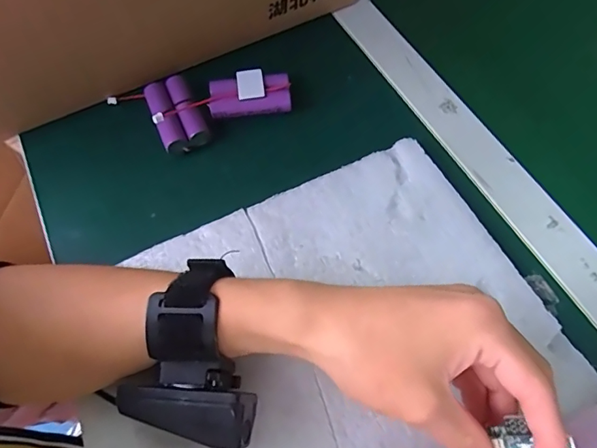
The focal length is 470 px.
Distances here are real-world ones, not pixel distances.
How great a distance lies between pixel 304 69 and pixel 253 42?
5.6 cm

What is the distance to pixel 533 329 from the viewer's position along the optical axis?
290 mm

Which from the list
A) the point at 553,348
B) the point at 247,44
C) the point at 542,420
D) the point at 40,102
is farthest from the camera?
the point at 247,44

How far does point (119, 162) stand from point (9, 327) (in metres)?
0.162

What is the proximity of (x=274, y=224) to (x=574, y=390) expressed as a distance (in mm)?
209

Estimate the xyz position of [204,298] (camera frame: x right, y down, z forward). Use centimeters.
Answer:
(-4.6, 3.7, 23.1)

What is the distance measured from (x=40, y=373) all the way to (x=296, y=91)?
0.274 meters

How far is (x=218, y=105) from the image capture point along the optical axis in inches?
14.86

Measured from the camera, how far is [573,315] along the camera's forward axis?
301 millimetres

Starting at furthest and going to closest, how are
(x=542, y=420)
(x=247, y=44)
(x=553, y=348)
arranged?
(x=247, y=44) > (x=553, y=348) > (x=542, y=420)

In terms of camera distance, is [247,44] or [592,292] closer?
[592,292]

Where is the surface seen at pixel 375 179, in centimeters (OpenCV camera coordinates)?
(5.6, -3.2, 34.5)

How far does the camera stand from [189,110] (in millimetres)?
367

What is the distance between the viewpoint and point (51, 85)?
359 mm

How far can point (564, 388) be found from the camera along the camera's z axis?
272 millimetres

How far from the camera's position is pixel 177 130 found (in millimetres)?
363

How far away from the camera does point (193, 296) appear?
230mm

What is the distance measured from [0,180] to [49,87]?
1.389 ft

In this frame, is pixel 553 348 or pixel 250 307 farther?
pixel 553 348

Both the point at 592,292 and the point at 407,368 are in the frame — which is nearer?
the point at 407,368

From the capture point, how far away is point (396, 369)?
0.204m

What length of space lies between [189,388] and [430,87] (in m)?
0.306

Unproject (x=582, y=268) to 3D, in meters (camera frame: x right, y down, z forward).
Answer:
(0.193, 0.030, 0.319)
